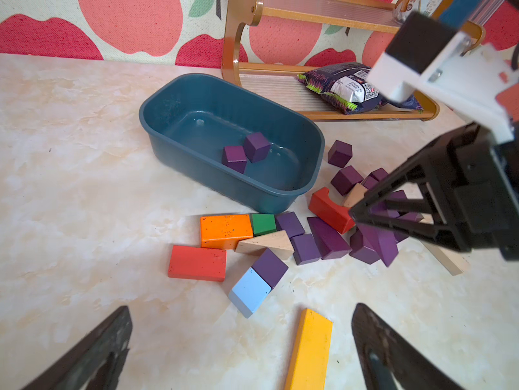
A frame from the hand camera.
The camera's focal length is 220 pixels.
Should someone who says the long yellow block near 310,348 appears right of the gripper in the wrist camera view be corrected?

no

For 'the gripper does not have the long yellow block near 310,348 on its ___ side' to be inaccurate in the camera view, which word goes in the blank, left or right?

right

